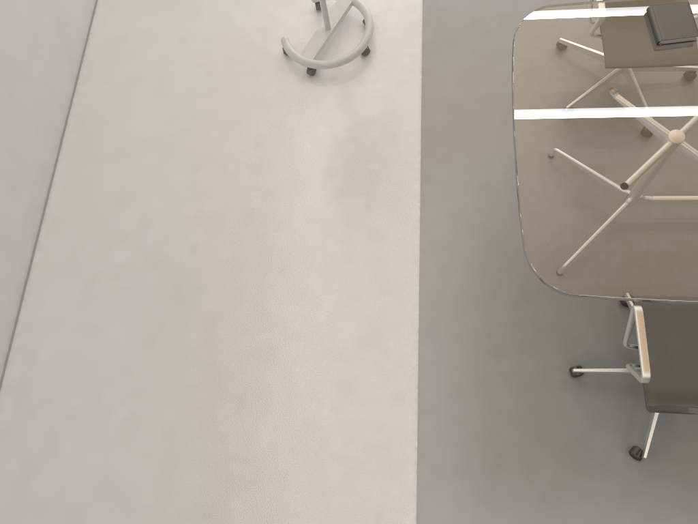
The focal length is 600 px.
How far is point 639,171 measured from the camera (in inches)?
90.6

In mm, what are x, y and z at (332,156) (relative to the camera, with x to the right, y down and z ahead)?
(-88, -577, 3310)

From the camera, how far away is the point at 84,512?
2790 millimetres

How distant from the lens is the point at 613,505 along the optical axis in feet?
8.38

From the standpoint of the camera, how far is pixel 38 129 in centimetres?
334

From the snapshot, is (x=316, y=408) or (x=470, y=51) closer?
(x=316, y=408)

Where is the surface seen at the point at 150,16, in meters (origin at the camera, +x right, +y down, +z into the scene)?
(-1.26, -1.55, 3.82)

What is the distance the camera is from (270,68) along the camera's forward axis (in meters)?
3.57

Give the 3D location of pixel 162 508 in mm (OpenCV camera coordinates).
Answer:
(-851, 1124, 2759)

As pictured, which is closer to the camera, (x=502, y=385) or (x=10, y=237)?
(x=502, y=385)

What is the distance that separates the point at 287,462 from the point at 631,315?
62.9 inches

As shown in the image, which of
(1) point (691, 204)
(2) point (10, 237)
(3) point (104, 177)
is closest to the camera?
(1) point (691, 204)

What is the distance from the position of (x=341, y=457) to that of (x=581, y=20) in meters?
2.18

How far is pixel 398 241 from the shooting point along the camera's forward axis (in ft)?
10.1

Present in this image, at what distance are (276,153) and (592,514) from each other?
2.34 metres

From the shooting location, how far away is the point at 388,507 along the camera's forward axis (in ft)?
8.70

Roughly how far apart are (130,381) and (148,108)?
160 cm

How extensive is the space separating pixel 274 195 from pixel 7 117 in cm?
141

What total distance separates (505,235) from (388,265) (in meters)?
0.61

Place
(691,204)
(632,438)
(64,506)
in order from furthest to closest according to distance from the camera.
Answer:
1. (64,506)
2. (632,438)
3. (691,204)

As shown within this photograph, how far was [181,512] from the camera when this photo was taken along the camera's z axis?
9.00 ft

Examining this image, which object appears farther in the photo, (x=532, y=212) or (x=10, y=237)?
(x=10, y=237)

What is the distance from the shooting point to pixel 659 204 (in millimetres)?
2245
